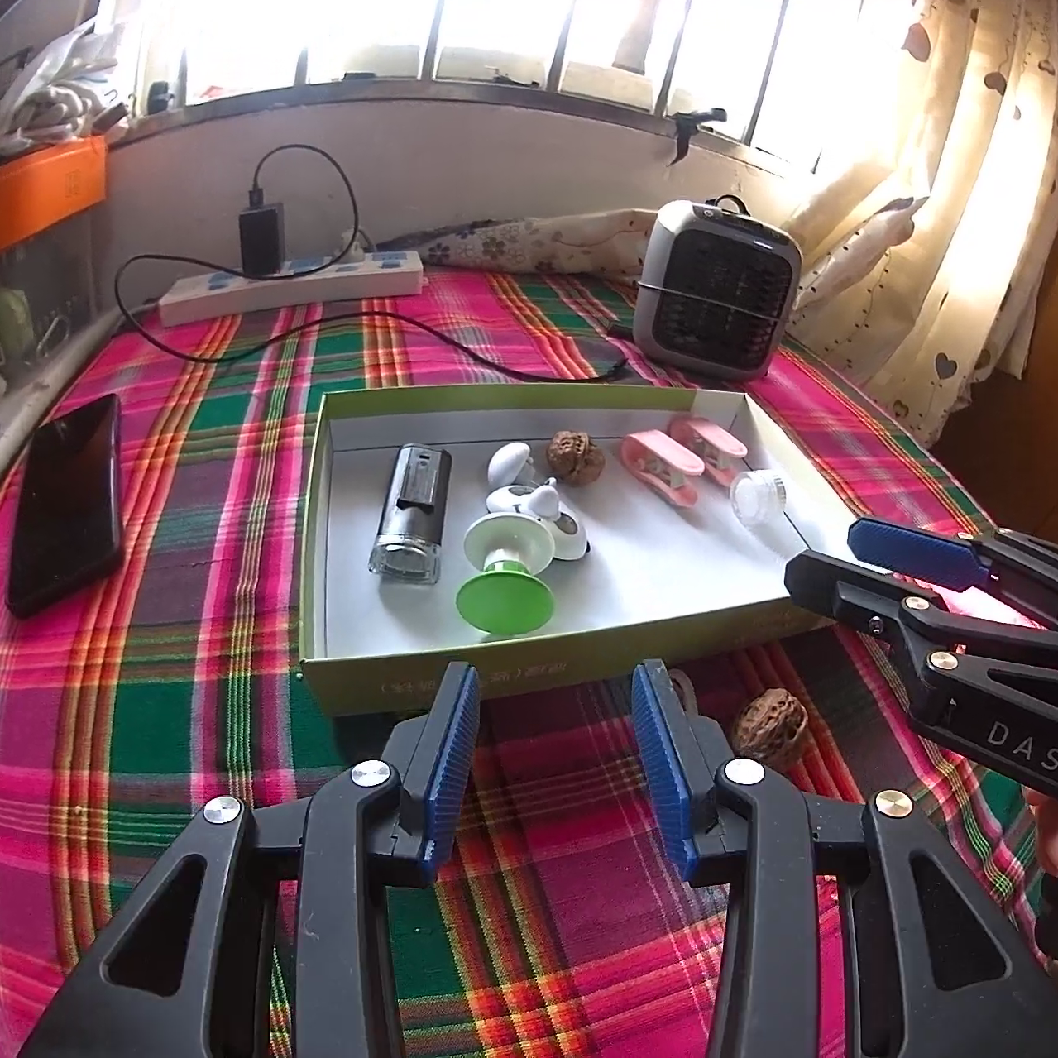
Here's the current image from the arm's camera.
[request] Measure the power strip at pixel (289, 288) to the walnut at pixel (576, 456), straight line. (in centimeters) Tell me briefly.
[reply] Estimated: 33.1 centimetres.
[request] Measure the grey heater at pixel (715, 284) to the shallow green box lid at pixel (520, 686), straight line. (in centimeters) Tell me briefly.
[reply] Estimated: 31.6 centimetres.
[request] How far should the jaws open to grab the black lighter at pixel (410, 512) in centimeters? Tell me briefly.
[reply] 2.4 centimetres wide.
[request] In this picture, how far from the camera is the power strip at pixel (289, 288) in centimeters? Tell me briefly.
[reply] I'd estimate 36.4 centimetres.
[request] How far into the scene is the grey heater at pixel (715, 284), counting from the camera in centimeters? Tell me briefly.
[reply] Approximately 32.6 centimetres.
